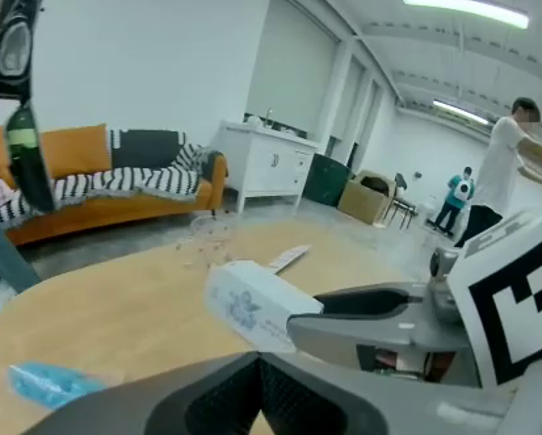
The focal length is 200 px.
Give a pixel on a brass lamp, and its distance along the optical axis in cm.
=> No brass lamp visible
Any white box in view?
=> Yes
